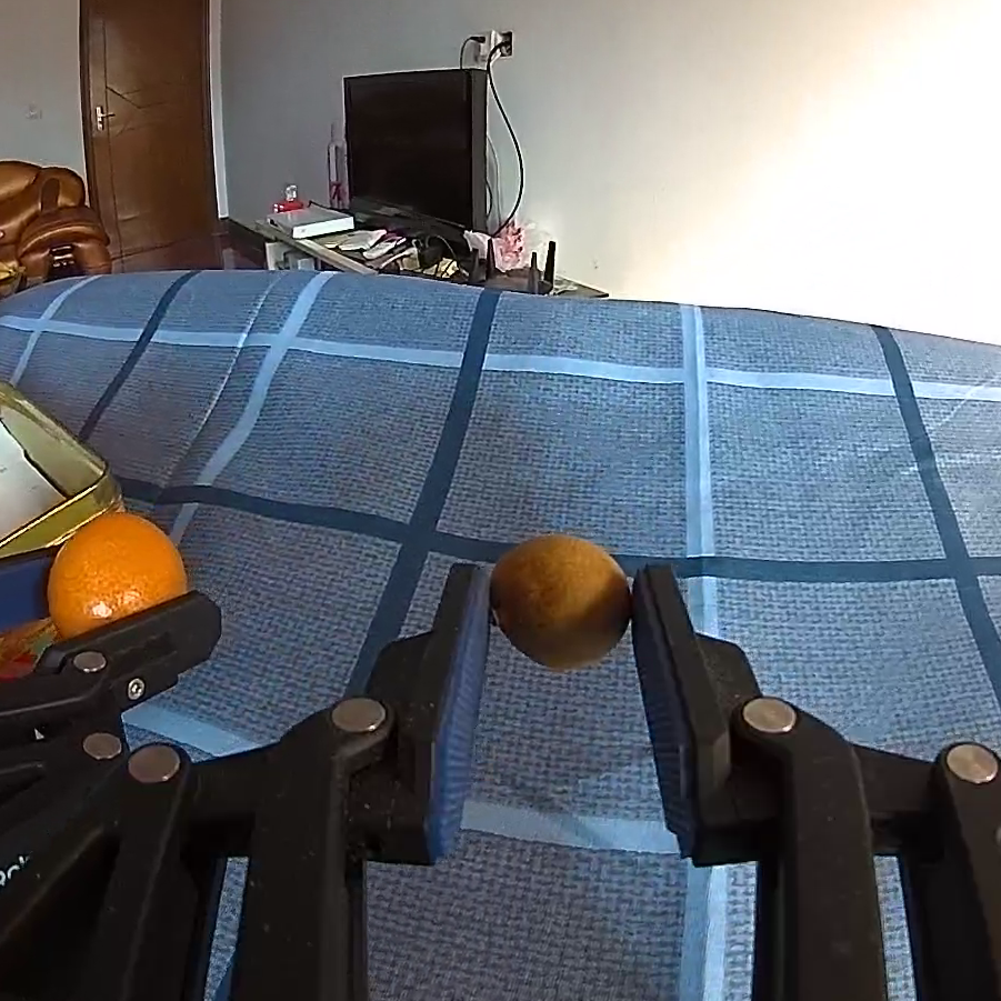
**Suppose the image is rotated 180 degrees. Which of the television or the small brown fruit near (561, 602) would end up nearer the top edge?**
the small brown fruit

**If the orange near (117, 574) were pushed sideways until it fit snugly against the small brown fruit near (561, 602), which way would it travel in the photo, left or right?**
right

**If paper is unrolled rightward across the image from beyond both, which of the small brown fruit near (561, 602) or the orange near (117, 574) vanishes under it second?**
the small brown fruit

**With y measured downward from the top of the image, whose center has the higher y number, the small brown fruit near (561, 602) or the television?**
the small brown fruit

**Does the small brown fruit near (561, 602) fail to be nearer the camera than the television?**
no

